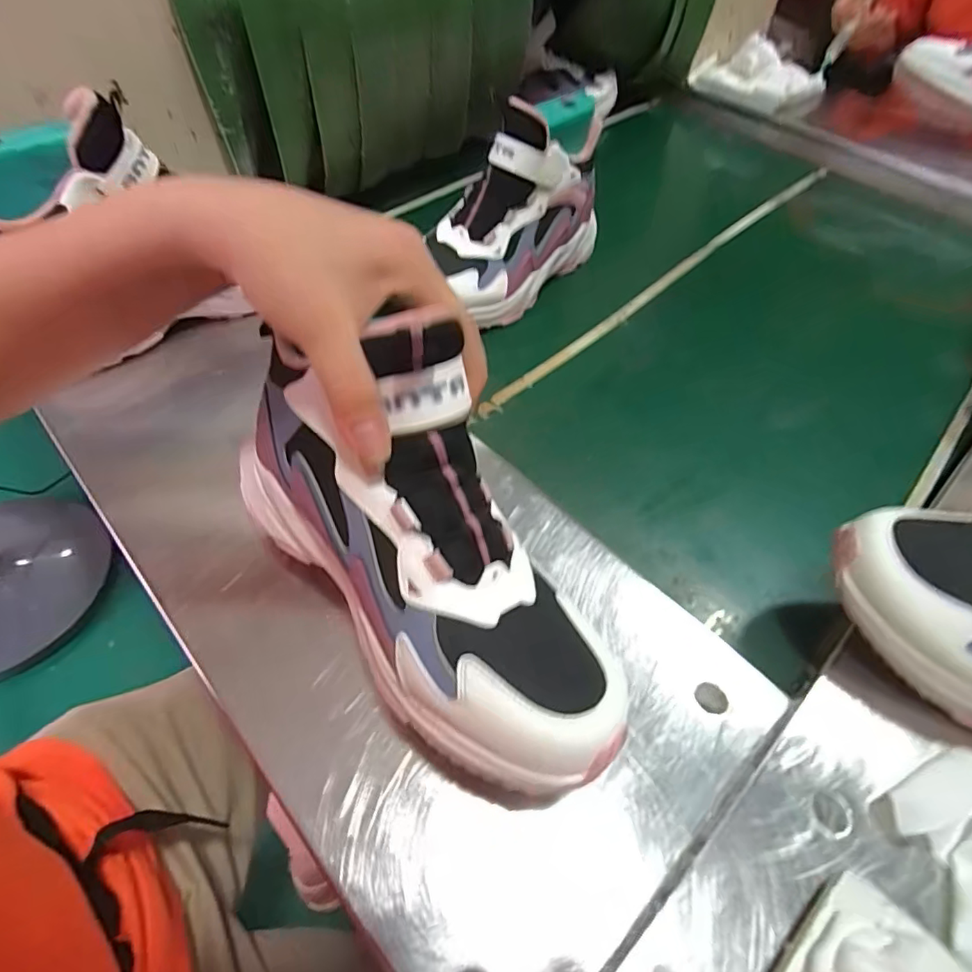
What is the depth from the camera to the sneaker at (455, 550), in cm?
24.8
